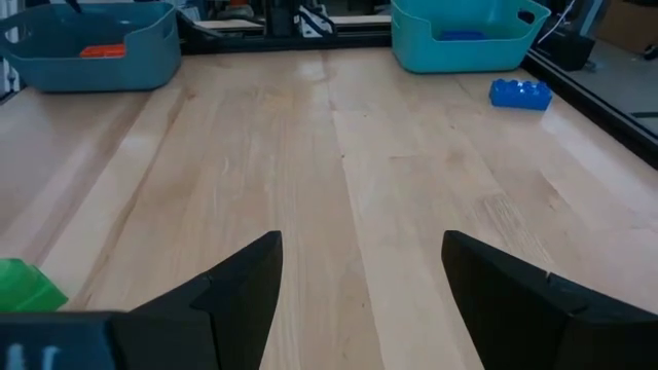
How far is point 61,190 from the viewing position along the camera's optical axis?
292 mm

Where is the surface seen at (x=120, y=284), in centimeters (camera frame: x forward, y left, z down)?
(22.2, 14.1, 6.5)

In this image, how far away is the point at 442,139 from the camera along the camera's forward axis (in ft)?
1.151

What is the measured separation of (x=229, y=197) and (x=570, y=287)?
256 millimetres

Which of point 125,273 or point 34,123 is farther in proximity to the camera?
point 34,123

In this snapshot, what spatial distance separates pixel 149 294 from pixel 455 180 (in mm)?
259

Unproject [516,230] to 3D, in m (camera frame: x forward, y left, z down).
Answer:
(0.256, -0.144, 0.033)

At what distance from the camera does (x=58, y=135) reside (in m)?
0.358

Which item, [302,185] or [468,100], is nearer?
[302,185]

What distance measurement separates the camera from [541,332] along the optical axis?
63mm

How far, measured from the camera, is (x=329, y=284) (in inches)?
8.74

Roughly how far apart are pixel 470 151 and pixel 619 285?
0.161m

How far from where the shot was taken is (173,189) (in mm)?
293

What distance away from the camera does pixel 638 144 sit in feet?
1.073

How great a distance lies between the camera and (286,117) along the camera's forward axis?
1.261 ft

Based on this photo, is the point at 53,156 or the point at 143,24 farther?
the point at 143,24

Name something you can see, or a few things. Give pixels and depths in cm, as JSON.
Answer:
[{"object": "teal bin", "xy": [463, 32], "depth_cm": 53.7}]
